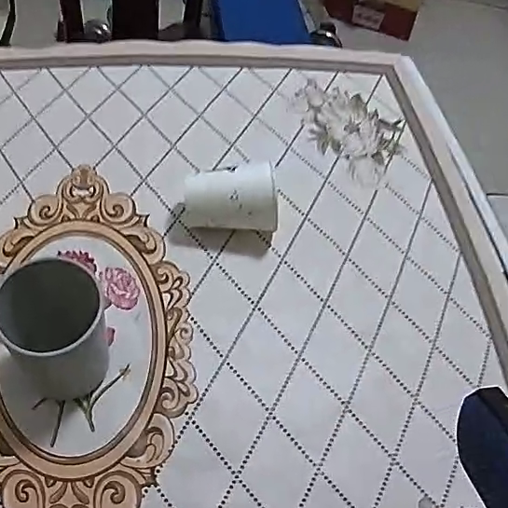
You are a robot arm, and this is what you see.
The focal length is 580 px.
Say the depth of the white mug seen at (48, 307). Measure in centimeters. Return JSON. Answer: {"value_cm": 43.8}
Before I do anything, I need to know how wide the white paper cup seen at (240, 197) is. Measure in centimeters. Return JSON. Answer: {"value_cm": 5.6}
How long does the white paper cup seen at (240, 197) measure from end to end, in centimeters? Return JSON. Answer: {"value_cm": 8.8}
